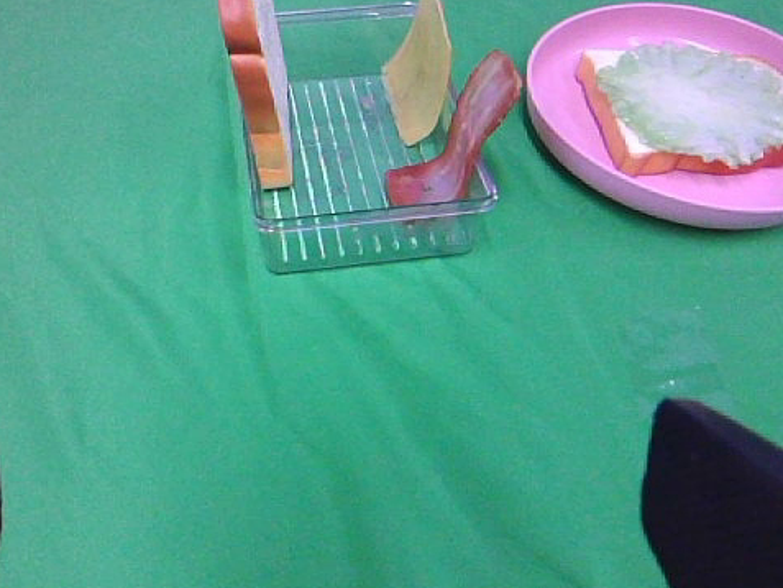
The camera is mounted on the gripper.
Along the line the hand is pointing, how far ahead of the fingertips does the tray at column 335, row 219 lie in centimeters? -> 31.3cm along the approach axis.
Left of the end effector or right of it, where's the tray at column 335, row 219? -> Right, no doubt.
